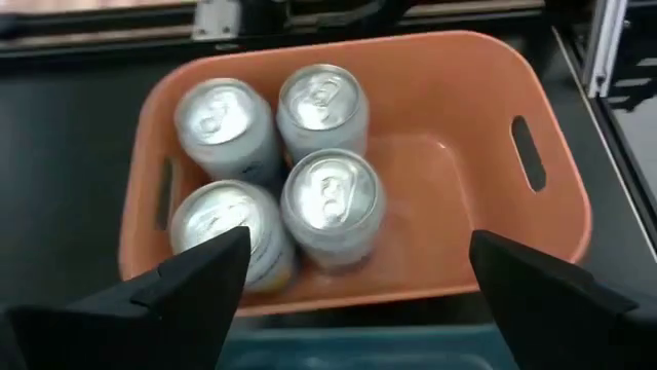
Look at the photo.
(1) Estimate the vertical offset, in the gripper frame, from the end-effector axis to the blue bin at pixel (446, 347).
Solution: 153 mm down
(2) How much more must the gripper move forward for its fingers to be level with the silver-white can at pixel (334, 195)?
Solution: 90 mm
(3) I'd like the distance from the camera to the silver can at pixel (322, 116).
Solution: 217 mm
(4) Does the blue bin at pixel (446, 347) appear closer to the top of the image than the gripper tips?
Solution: no
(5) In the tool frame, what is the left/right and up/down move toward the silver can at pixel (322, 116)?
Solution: 16 mm to the left, then 25 mm up
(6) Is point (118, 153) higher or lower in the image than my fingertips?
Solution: higher
